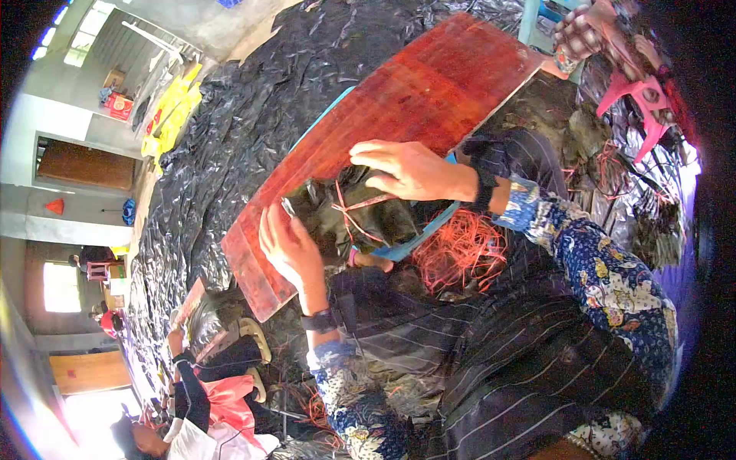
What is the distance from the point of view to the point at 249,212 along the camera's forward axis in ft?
1.75

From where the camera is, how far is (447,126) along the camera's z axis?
0.37 m

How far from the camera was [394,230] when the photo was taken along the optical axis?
411 mm

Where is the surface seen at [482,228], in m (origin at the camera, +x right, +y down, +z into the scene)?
(0.440, 0.003, 0.716)

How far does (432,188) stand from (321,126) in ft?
1.01

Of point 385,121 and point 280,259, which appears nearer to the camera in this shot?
point 280,259

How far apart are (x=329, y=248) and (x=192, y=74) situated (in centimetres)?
217.0

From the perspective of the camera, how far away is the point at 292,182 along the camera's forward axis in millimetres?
484

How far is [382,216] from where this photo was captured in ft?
1.30

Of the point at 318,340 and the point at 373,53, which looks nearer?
the point at 318,340

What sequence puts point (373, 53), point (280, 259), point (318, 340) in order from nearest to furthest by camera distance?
point (318, 340) < point (280, 259) < point (373, 53)

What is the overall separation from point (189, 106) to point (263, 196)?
1.76 metres

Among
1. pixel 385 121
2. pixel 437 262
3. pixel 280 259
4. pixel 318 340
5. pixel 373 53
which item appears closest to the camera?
pixel 318 340

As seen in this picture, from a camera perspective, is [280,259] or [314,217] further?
[314,217]

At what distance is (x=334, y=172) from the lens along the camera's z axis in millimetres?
447

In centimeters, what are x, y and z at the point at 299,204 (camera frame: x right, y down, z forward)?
(-10.3, -4.5, 45.3)

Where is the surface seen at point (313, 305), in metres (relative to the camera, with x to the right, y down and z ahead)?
(-0.061, 0.121, 0.350)

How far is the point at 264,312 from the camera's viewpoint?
1.646 feet

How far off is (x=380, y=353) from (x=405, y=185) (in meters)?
0.32

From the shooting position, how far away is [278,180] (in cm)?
50.4

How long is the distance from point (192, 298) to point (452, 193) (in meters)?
0.98

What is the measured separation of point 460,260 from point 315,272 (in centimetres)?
55.9

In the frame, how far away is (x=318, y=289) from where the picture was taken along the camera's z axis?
1.177 ft
